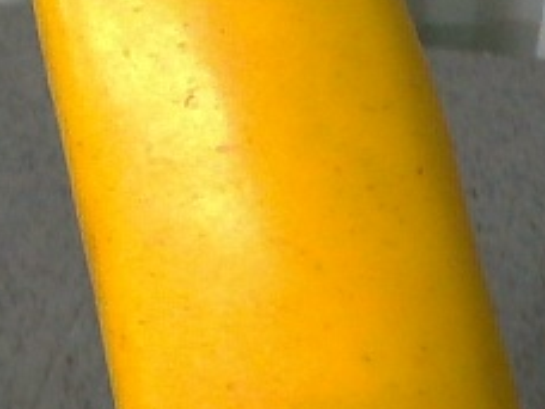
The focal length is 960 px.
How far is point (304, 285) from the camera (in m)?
0.071
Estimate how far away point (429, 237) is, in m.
0.075
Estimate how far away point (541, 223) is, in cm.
36.0
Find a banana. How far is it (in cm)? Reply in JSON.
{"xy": [316, 398], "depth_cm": 6.9}
